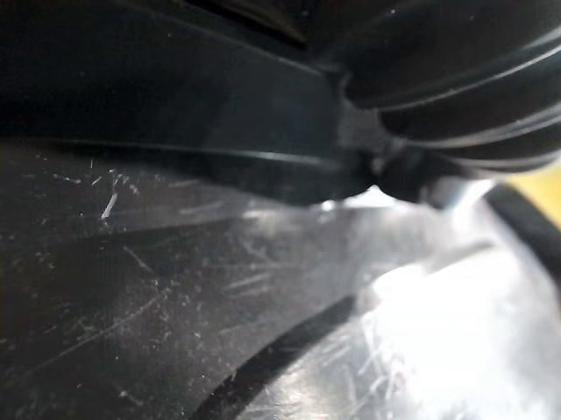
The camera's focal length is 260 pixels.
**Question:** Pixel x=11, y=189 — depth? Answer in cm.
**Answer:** Around 6.7 cm.

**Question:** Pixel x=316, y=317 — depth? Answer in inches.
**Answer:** I'd say 3.8 in.

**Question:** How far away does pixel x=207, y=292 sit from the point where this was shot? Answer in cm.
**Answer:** I'd estimate 8.1 cm.

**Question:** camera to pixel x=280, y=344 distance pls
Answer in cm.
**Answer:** The depth is 8.8 cm.

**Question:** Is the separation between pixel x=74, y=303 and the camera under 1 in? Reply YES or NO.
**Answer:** NO

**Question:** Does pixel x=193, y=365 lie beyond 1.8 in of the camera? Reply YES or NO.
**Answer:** YES

